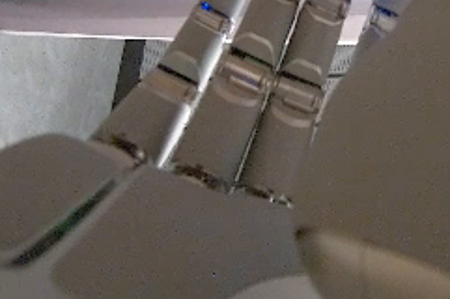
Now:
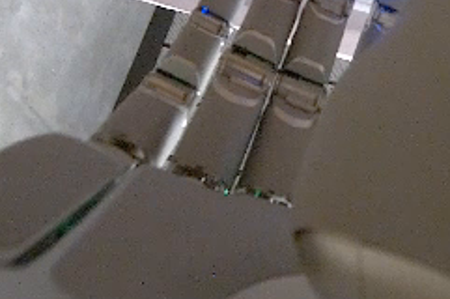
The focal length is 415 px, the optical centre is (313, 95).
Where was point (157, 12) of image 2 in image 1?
[127, 46]
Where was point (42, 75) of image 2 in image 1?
[22, 135]
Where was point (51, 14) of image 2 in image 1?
[19, 74]
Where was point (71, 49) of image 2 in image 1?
[47, 104]
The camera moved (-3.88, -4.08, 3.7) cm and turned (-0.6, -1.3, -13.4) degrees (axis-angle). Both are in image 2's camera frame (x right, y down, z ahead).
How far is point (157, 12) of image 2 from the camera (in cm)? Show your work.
In image 1: (127, 46)
Lens distortion: small, but non-square pixels can throw off triangulation
Estimated depth ≈ 159.3 cm
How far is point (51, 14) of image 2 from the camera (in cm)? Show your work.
In image 1: (19, 74)
Lens distortion: small, but non-square pixels can throw off triangulation
Estimated depth ≈ 98.0 cm
